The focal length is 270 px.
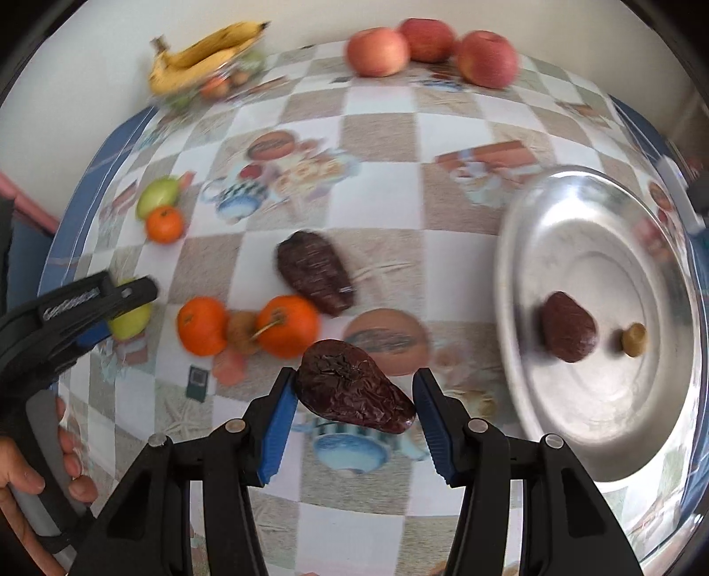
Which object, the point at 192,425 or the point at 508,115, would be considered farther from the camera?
the point at 508,115

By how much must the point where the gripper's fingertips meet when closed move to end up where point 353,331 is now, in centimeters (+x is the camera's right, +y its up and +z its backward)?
(-0.1, 2.1, -3.0)

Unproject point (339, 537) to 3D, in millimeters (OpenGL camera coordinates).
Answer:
(-8, -145, -123)

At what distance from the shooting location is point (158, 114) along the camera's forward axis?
0.302 m

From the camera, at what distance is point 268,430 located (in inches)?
2.92

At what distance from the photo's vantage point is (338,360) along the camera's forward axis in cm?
10.9

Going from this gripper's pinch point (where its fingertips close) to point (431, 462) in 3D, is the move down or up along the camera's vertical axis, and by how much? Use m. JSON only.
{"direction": "down", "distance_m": 0.053}

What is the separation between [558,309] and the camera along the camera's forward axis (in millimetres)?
125

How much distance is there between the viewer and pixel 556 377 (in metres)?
0.131

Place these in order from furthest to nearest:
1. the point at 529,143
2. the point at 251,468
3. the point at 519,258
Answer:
the point at 529,143 → the point at 519,258 → the point at 251,468

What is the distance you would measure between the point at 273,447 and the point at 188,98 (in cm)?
45.7

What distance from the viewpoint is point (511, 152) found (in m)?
0.171

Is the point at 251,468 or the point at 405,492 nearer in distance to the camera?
the point at 251,468

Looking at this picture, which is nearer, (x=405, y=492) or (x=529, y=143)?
(x=405, y=492)

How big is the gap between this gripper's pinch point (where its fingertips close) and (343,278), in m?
0.055

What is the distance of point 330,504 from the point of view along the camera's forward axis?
0.131 metres

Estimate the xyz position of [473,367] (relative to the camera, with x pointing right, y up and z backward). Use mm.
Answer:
(69, -36, -143)

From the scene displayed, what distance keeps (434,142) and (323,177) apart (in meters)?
0.094

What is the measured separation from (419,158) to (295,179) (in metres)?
0.098

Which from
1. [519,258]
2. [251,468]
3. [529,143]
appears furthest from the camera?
[529,143]

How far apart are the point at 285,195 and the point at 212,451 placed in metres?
0.182

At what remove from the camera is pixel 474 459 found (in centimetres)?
6.4

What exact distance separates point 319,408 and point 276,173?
0.184 m

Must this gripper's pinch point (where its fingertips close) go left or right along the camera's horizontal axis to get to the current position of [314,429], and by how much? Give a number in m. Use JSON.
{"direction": "left", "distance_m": 0.023}

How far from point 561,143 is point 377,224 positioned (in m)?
0.204

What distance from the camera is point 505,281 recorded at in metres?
0.122

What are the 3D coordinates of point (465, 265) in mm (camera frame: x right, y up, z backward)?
(71, 24, -159)
